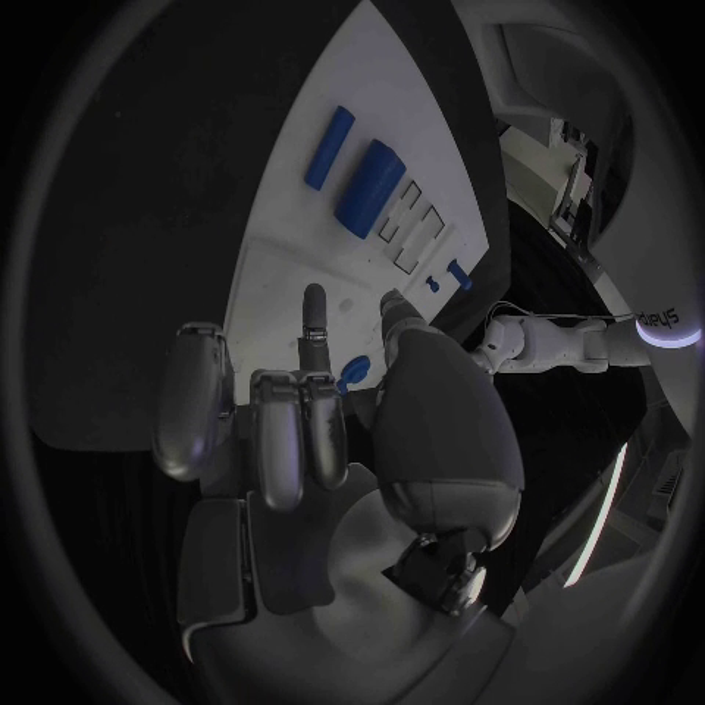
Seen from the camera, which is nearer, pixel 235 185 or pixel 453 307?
pixel 235 185

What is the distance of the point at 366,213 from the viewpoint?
14.0 cm

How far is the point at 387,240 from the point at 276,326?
13.7cm

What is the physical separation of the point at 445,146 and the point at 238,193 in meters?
0.203

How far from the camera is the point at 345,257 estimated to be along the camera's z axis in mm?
200

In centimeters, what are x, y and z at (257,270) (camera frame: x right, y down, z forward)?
(-7.4, -5.4, 15.0)

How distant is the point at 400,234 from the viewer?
192 mm

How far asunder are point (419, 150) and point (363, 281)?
0.135 meters

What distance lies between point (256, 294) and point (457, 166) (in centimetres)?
25.0

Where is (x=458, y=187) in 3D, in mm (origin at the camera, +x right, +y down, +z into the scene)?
(141, -167, 195)

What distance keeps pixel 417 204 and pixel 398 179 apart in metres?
0.060

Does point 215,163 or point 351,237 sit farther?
point 351,237

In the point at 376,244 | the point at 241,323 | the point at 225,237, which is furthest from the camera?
the point at 376,244

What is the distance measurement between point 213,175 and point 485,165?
0.311 m

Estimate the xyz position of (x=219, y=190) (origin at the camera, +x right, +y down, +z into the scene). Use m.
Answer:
(-0.090, -0.092, 0.105)

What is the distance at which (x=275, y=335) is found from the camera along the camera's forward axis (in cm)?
20.9

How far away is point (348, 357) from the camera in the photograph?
34.7 centimetres

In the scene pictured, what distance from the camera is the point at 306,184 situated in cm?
13.1

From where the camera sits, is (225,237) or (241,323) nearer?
(225,237)

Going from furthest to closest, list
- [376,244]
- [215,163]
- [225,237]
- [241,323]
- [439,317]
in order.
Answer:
[439,317], [376,244], [241,323], [225,237], [215,163]

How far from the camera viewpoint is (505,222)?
0.978ft

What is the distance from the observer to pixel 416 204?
0.176 metres

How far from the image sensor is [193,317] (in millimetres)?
153
